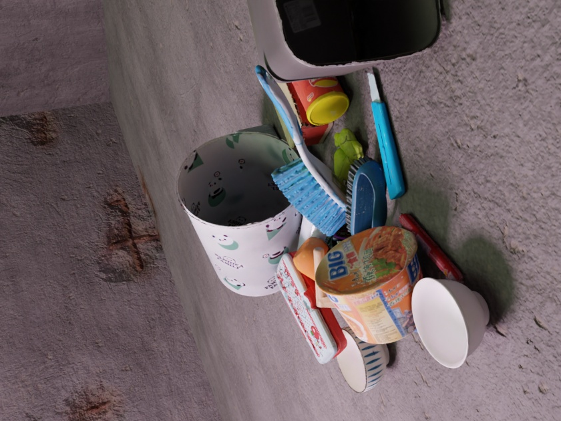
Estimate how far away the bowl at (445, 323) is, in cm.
78.5
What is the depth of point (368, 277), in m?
0.816
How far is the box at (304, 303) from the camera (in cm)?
108.4
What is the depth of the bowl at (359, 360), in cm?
107.6
